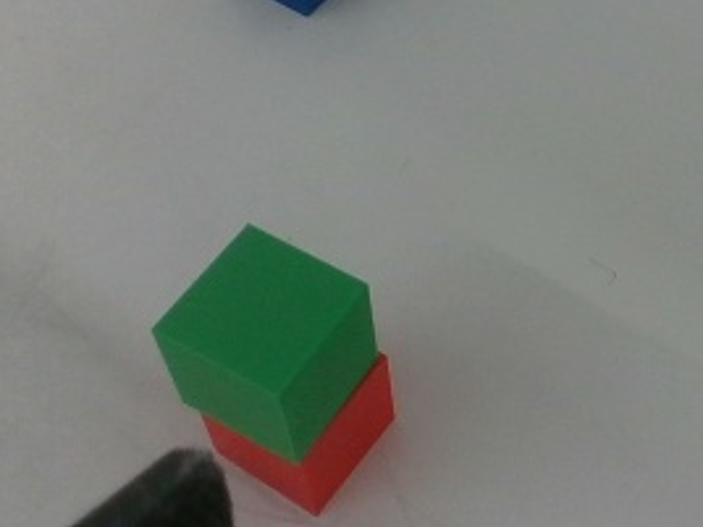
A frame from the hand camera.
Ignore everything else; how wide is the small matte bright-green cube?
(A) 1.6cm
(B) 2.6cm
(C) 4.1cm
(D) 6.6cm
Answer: D
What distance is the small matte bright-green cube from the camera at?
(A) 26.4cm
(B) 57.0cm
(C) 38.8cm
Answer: C
